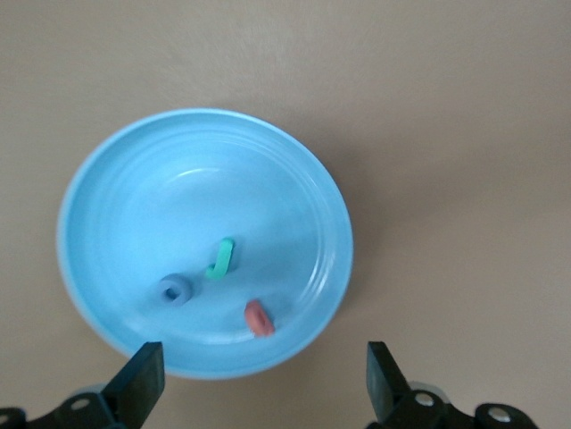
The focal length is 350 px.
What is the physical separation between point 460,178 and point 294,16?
16.6cm

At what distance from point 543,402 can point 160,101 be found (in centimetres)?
42.8

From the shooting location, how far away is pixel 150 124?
0.215 metres

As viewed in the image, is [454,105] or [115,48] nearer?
[115,48]

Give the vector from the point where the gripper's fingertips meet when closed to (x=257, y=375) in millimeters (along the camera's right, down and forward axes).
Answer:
(-16, 73, 132)

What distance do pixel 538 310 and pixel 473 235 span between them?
0.328ft

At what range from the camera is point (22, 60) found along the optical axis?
0.218 m

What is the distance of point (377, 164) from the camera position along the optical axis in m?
0.254

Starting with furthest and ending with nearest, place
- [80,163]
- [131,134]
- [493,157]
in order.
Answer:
1. [493,157]
2. [80,163]
3. [131,134]

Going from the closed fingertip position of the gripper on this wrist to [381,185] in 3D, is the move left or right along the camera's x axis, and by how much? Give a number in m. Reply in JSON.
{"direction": "right", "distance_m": 0.080}

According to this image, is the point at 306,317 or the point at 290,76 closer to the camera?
the point at 290,76

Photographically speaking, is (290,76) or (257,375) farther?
(257,375)

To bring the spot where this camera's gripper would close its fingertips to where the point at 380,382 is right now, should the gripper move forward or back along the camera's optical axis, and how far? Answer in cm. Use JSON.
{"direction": "back", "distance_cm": 3.9}

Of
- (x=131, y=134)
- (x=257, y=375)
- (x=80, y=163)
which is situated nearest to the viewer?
(x=131, y=134)

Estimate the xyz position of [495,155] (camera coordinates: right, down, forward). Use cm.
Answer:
(15.6, -4.8, 25.8)

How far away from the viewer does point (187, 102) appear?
23.2 centimetres

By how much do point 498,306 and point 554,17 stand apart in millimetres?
220

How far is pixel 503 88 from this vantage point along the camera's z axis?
0.803 ft

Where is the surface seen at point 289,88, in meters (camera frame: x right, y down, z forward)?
(0.001, -0.088, 0.235)

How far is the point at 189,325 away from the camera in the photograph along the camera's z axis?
27.0 cm

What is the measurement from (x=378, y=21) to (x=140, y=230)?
0.714 ft

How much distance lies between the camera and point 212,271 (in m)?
0.258

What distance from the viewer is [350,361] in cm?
29.9

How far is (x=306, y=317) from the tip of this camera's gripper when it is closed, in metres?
0.105

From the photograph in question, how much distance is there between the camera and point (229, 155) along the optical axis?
0.776ft

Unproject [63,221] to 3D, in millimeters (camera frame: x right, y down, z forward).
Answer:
(-146, 2, 223)

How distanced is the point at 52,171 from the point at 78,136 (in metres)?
0.032
